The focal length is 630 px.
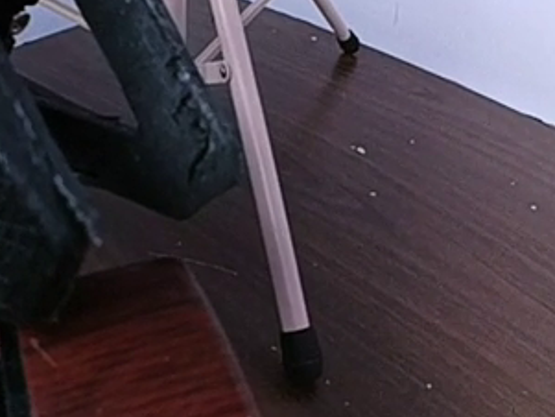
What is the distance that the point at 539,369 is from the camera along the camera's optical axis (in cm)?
31.9

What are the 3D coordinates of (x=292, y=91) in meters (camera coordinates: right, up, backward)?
(0.014, 0.103, -0.546)

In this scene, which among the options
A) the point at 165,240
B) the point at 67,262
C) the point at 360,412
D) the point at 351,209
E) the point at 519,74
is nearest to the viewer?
the point at 67,262

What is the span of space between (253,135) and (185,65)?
20.7cm

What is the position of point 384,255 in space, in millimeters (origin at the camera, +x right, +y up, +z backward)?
(66, -29, -384)

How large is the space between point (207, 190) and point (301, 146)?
37.7 centimetres

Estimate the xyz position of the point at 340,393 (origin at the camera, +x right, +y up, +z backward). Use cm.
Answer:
(3.2, -9.1, -30.1)

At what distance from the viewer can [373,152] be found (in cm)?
47.7

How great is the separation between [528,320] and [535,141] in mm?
220

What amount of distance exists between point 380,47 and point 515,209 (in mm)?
281

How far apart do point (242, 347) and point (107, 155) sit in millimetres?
231

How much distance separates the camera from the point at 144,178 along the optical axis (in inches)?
3.99

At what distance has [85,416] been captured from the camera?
0.204ft

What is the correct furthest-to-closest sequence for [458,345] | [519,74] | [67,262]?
[519,74] > [458,345] > [67,262]

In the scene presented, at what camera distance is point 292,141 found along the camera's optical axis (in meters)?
0.48

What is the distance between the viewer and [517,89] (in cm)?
55.6

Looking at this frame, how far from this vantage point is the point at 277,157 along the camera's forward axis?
459 millimetres

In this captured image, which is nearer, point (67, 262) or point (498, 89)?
point (67, 262)

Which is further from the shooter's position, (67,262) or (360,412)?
(360,412)

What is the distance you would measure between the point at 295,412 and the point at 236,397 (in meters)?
0.24

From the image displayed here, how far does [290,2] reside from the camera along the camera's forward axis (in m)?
0.70

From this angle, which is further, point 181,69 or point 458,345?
point 458,345

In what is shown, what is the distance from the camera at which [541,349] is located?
33.1 centimetres
